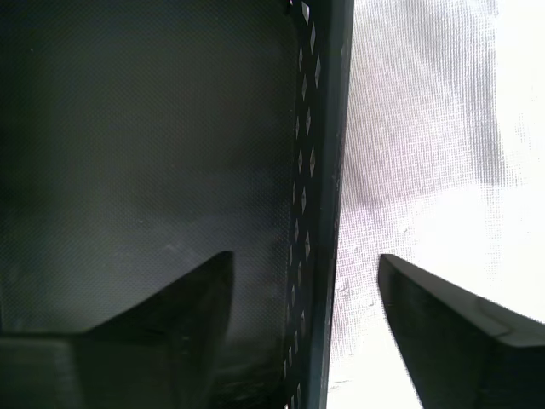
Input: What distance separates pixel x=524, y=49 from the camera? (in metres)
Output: 0.128 m
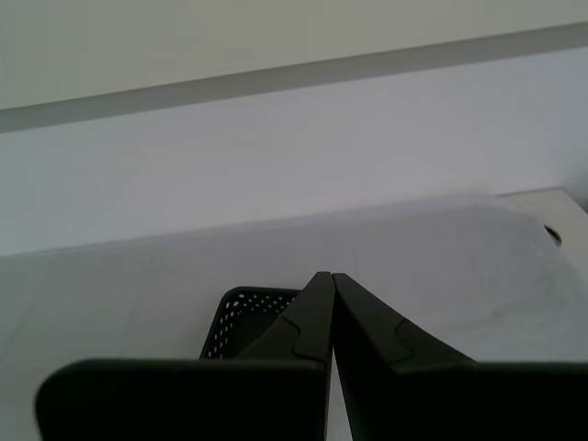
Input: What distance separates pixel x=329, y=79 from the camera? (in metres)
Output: 0.449 m
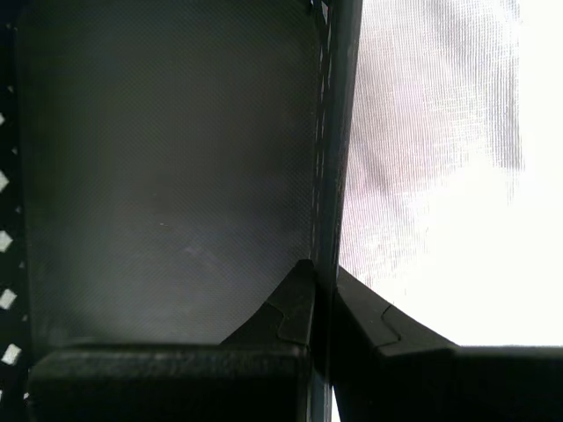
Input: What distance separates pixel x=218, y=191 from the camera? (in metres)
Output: 0.148 m
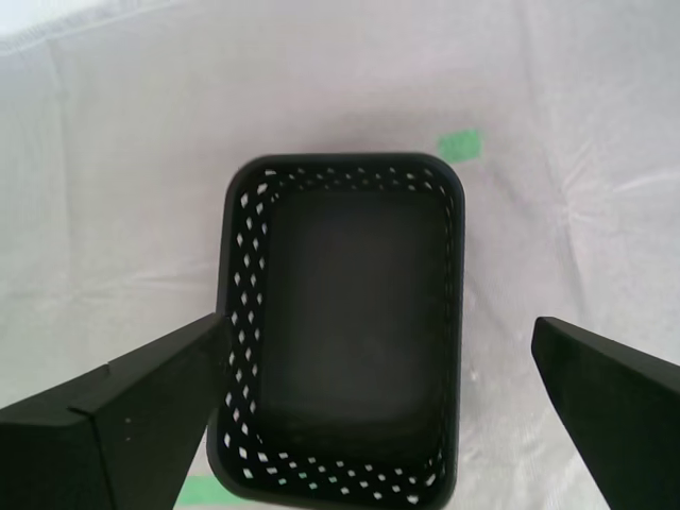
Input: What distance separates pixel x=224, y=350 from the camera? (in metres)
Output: 0.104 m
